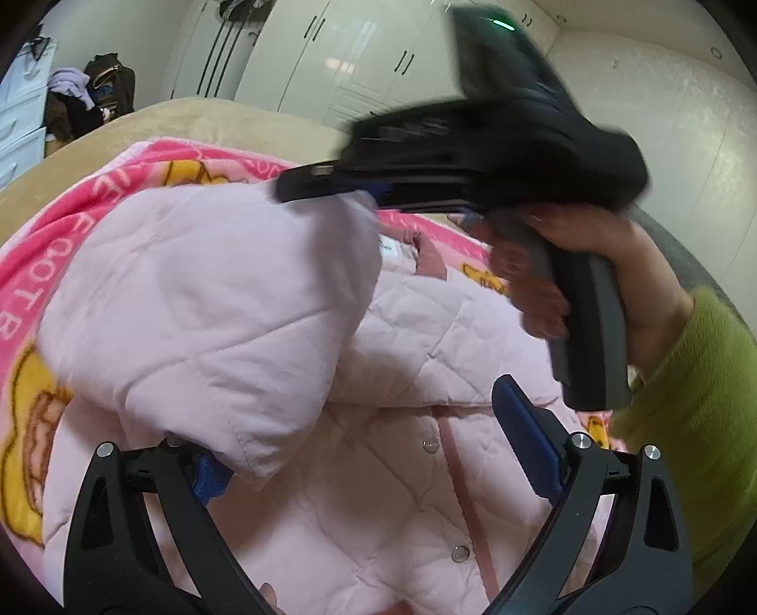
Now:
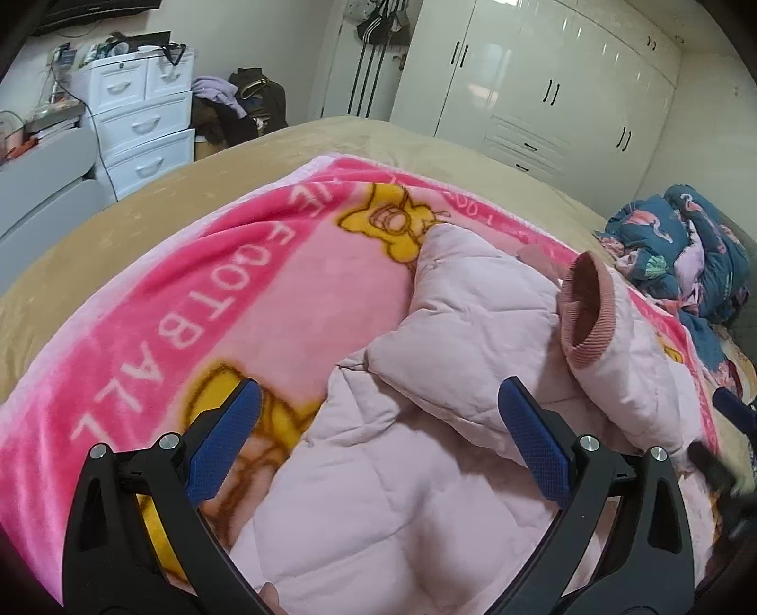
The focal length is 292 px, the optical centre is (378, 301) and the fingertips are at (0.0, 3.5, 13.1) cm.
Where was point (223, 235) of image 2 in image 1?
[39, 233]
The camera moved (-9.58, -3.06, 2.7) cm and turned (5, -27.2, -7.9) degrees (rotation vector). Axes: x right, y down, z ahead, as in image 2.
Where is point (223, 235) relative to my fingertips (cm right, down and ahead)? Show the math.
In image 1: (39, 233)
Lens distortion: too large to triangulate
Estimated depth ≈ 28.3 cm
Right of the camera ≈ -17.1 cm
Down from the camera ≈ -7.2 cm
Offset = (right, down, depth) − fingertips = (-17.1, -7.2, 28.3) − (0.0, 3.5, 13.1) = (-17.1, -10.7, 15.2) cm
Between the fingers? no
